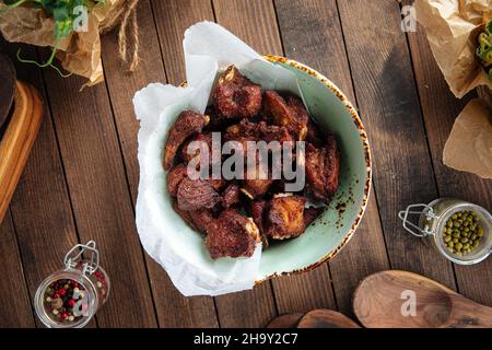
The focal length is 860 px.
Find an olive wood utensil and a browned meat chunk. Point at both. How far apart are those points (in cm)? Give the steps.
Olive wood utensil: pixel (326, 319), depth ≈ 82.6 cm
Browned meat chunk: pixel (323, 170), depth ≈ 72.0 cm
Difference across the image ≈ 14.4 cm
Depth difference = 82.6 - 72.0 = 10.6 cm
Distance = √(difference across the image² + depth difference²) = √(14.4² + 10.6²) = 17.9 cm
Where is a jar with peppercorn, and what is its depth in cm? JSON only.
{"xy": [73, 290], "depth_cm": 80.2}
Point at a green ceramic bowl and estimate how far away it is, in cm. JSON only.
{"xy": [344, 196], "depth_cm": 72.8}
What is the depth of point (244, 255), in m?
0.708
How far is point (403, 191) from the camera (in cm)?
82.8
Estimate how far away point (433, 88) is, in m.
0.825
